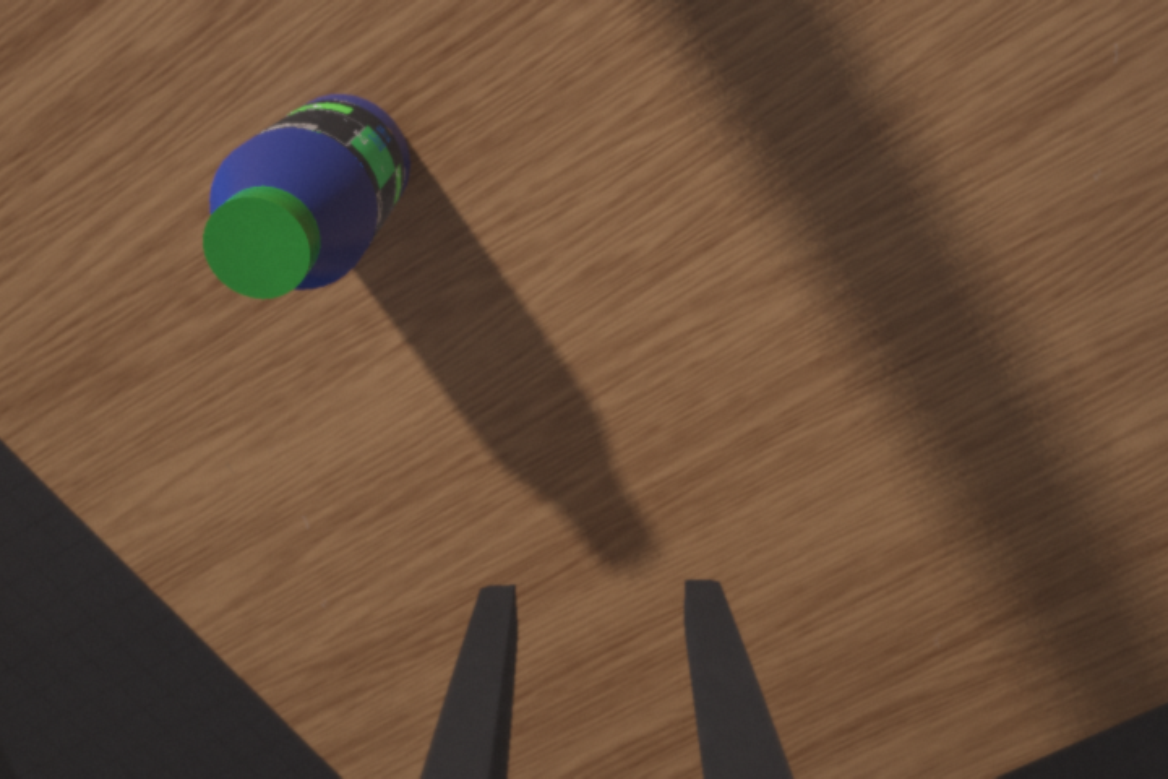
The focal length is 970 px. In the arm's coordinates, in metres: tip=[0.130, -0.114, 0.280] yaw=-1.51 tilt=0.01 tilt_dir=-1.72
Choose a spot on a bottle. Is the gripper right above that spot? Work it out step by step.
Bottle: pixel (305, 197)
Going straight down, the gripper lands at: (579, 133)
Gap right in the picture ≈ -0.081 m
Gap up in the picture ≈ 0.003 m
Picture right, in the arm's axes = (cos(yaw), sin(yaw)) = (cos(-1.51), sin(-1.51)) = (0.061, -0.998)
Picture up, in the arm's axes = (-sin(yaw), cos(yaw)) = (0.998, 0.061)
Move = gap right * picture right + gap up * picture up = -0.081 * (0.061, -0.998) + 0.003 * (0.998, 0.061) = (-0.002, 0.081) m
Target = tip + move = (0.130, -0.114) + (-0.002, 0.081) = (0.128, -0.033) m
Length of the move = sqrt((-0.002)^2 + 0.081^2) = 0.081 m
Lined up (within 0.02 m)? 0.081 >= 0.02, so no
